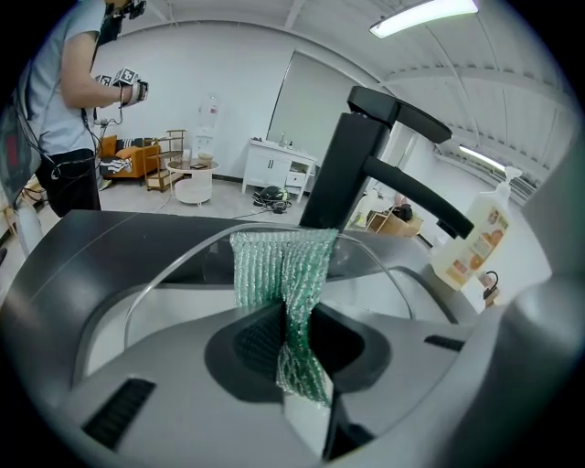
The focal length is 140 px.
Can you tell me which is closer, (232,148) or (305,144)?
(232,148)

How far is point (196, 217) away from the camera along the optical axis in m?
0.154

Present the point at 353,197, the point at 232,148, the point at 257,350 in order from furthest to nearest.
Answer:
the point at 232,148 → the point at 353,197 → the point at 257,350

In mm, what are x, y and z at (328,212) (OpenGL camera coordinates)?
(36, 20, -138)

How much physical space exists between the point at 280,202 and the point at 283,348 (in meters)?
1.827

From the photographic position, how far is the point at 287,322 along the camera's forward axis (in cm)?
9.3

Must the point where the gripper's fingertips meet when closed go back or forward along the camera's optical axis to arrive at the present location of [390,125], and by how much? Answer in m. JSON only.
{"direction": "back", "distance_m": 0.026}

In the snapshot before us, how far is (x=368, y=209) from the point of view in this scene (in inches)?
74.70

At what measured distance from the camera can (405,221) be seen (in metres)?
2.135

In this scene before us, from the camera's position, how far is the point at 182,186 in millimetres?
1309

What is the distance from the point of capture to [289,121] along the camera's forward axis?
1.935 m

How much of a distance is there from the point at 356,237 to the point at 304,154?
6.559 feet

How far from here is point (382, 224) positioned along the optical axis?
85.65 inches

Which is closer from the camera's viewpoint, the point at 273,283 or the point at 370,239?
the point at 273,283

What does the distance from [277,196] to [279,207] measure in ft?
0.468

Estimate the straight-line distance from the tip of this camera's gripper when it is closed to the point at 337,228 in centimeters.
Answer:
7.8

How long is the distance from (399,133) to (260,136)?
3.122 metres

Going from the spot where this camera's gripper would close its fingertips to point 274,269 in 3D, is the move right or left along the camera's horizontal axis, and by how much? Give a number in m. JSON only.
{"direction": "left", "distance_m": 0.022}

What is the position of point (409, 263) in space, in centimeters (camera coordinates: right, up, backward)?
(23.8, -6.5, -23.0)

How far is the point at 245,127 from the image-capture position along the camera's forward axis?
176.6 centimetres

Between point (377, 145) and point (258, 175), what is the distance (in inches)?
79.41

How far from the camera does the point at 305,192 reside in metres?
2.583

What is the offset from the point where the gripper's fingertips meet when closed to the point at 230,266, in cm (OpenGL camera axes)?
(-6.6, 2.2, -0.9)

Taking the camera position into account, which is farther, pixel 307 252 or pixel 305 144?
pixel 305 144

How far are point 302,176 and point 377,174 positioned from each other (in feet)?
7.045

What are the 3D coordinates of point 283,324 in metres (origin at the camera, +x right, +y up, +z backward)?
(-0.007, -0.070, -0.094)

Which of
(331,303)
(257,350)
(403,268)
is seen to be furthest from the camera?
(403,268)
